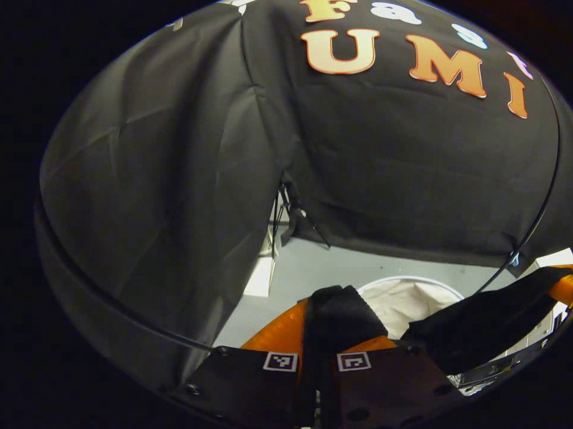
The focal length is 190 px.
The distance from the camera to the surface at (322, 189) is 0.89 meters.
From the lens, the surface at (405, 263) is about 0.87 meters away.
In this photo, of the surface at (184, 117) and the surface at (287, 97), the one closer to the camera is the surface at (184, 117).
The surface at (342, 147) lies at roughly 0.72 meters from the camera.
